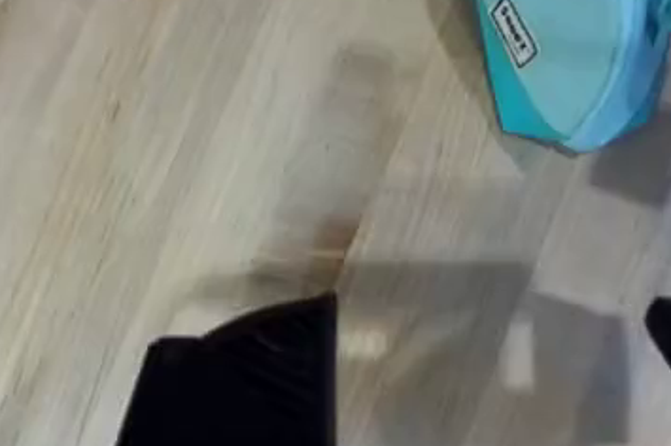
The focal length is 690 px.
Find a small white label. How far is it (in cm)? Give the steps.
Pixel: (509, 25)
Opposite edges: (499, 2), (528, 61)
Apparent span = √((528 - 499)² + (61 - 2)²) = 66 px
Real span ≈ 3.2 cm
Depth = focal length · real span / apparent span = 690 · 3.2 / 66 = 33.5 cm
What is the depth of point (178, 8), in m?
0.378
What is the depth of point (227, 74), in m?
0.373
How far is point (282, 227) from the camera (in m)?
0.363
